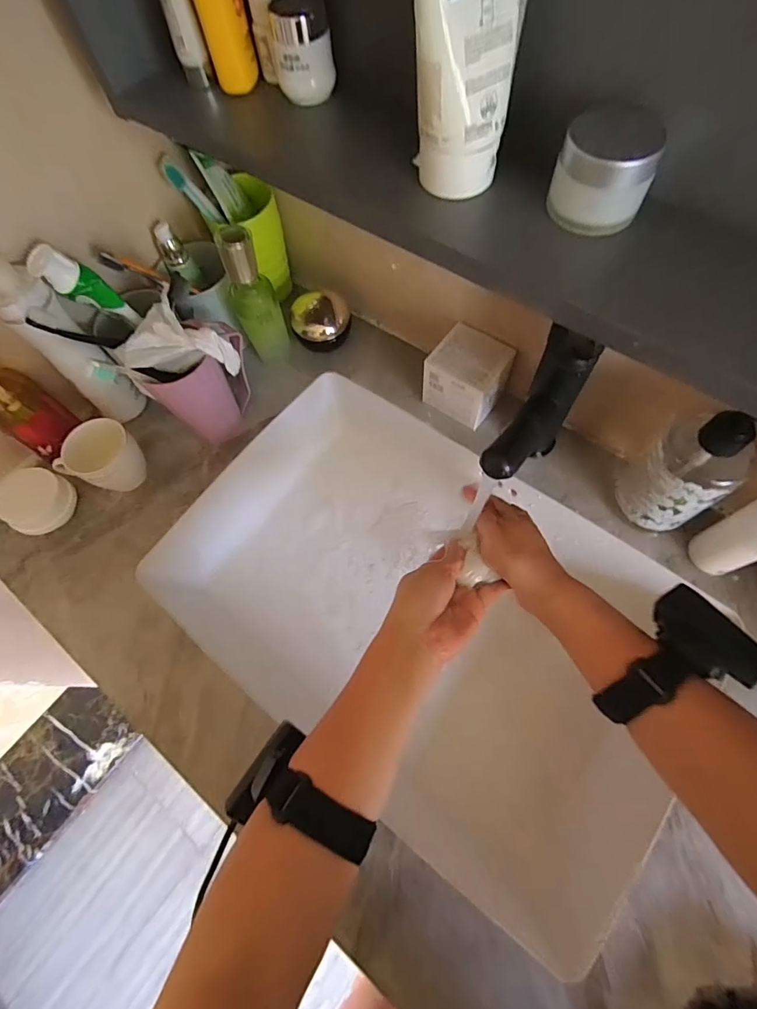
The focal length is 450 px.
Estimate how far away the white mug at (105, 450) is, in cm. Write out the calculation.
Edges: (52, 463), (146, 463)
True span ≈ 9.8 cm
Span in the image = 146 − 52 = 94 px
Distance from the camera = focal length × true span ÷ span in the image = 450 × 9.8 ÷ 94 = 46.9 cm
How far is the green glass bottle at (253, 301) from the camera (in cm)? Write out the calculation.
Edges: (225, 226), (277, 360)
True span ≈ 15.5 cm
Span in the image = √((277 − 225)² + (360 − 226)²) = 144 px
Distance from the camera = focal length × true span ÷ span in the image = 450 × 15.5 ÷ 144 = 48.4 cm
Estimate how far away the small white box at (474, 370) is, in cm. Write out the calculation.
Edges: (486, 335), (442, 413)
True span ≈ 9.7 cm
Span in the image = √((486 − 442)² + (413 − 335)²) = 90 px
Distance from the camera = focal length × true span ÷ span in the image = 450 × 9.7 ÷ 90 = 48.5 cm
